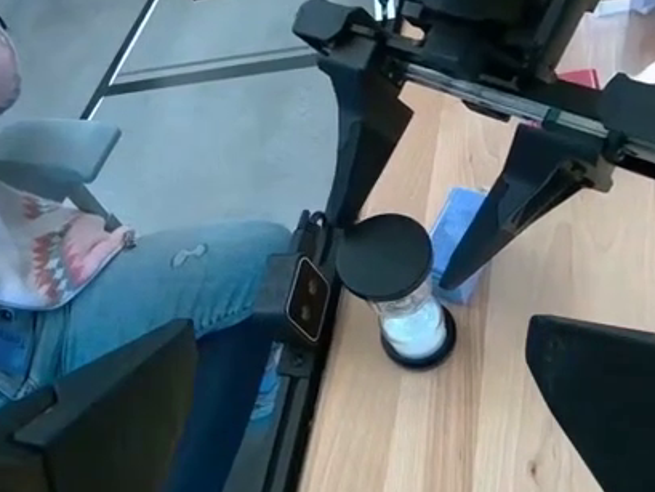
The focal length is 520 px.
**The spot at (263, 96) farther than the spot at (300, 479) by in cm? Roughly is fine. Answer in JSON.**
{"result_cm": 161}

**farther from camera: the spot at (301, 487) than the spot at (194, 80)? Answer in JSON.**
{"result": false}

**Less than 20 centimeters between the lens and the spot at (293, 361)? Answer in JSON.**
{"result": false}

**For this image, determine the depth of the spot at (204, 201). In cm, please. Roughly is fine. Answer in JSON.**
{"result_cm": 171}

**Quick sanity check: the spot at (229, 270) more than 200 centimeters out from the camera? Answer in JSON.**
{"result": false}

